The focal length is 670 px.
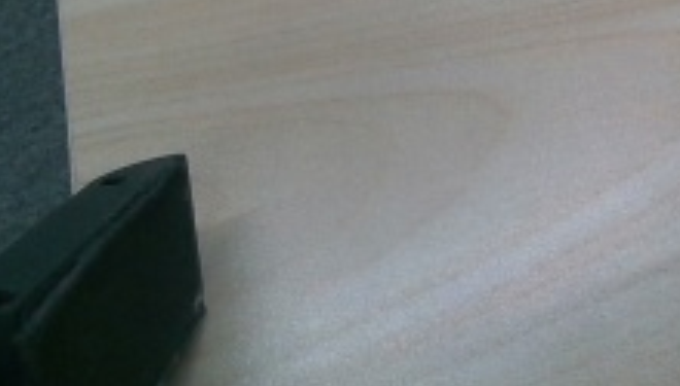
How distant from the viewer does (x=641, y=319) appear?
9.7 cm

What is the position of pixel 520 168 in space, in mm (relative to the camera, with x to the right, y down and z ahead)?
(30, -4, 109)

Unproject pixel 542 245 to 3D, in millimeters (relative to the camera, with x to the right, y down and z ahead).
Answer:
(32, 8, 103)

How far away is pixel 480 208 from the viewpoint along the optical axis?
0.349 feet

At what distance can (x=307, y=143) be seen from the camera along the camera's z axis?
4.50 inches

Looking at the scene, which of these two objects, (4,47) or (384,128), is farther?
(4,47)

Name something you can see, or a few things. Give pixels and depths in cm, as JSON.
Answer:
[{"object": "bare wooden table", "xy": [428, 7], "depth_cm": 12.4}]

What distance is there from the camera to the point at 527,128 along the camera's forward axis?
11.1 cm

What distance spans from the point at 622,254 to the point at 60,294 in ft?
0.256

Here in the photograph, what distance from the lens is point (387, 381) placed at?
0.320 feet

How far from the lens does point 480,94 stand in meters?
0.115

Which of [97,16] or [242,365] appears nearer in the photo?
[242,365]

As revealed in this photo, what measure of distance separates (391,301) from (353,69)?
0.043 meters

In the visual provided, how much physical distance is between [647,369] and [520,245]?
0.083 ft

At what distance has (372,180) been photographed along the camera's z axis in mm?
110

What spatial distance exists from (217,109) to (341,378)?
5.0 centimetres

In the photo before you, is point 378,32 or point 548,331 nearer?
point 548,331

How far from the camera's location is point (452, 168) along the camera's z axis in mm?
110
